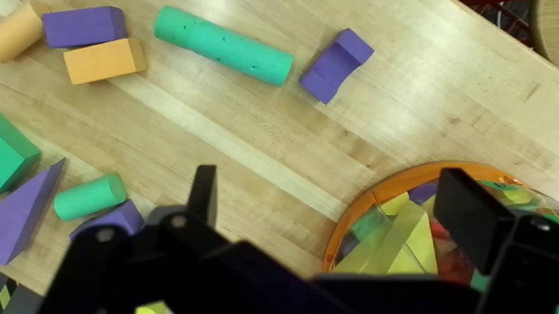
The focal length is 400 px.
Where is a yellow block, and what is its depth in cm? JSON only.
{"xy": [109, 59], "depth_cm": 44.8}
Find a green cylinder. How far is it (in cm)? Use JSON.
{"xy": [181, 29], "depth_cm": 44.2}
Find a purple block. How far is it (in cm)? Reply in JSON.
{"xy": [87, 27], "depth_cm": 44.2}
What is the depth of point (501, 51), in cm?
45.9
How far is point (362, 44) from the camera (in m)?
0.434
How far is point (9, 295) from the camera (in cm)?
165.8
